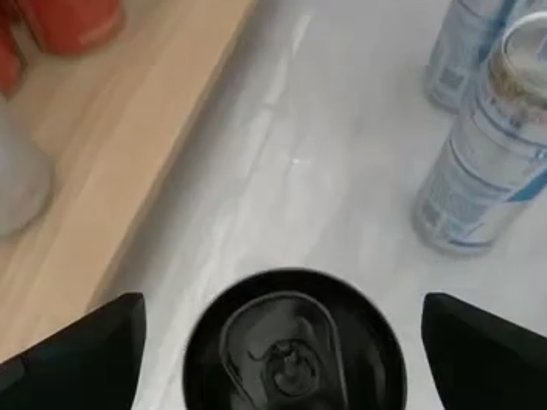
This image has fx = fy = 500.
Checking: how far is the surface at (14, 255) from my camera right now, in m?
~0.250 meters
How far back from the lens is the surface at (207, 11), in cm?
~33.9 centimeters
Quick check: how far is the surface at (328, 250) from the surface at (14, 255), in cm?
~17.5 centimeters
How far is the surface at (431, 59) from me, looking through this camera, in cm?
~34.8 centimeters
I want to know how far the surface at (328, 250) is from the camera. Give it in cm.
~30.4 centimeters
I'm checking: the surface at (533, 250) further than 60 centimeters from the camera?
nope
